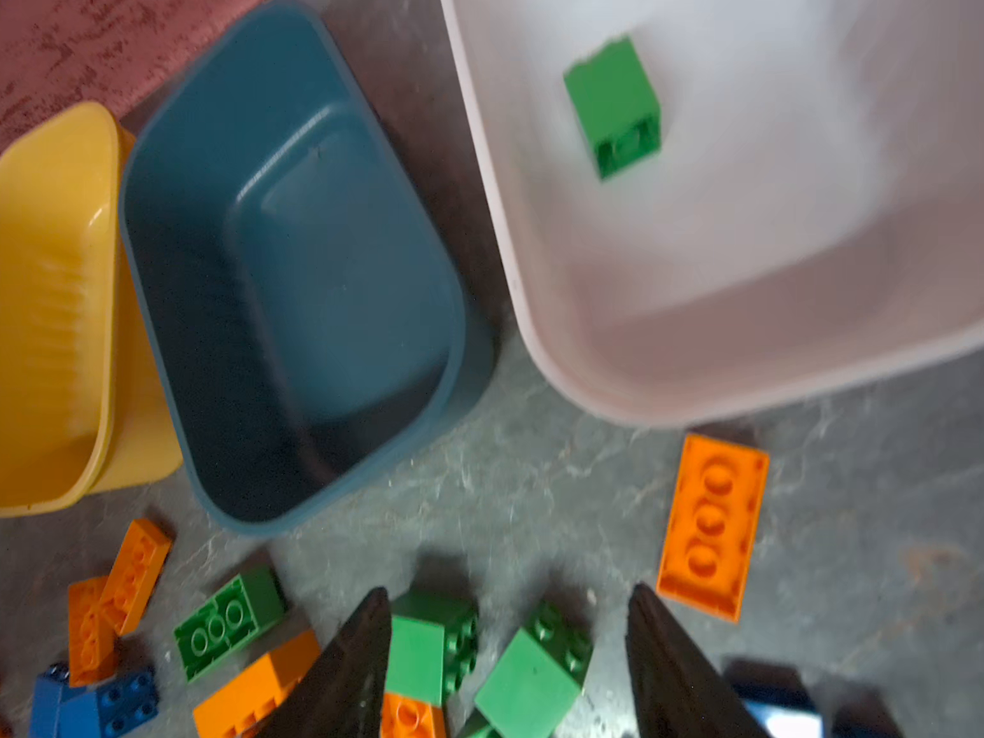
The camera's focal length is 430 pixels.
Determine how far the end effector tips are from the orange brick at (720, 481). A rough figure will do.
approx. 13 cm
How far forward must the end effector still travel before its fingertips draw even with the yellow container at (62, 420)? A rough figure will do.
approx. 23 cm
Tell me the horizontal and vertical moves to align the end effector with the square green brick at (610, 88). A rough figure will do.
5 cm to the right and 11 cm up
Left or right of the gripper: the yellow container?
left
How far is it, along the gripper's heading, from the fingertips to the square green brick at (610, 88)? A rough figure will do.
approx. 16 cm
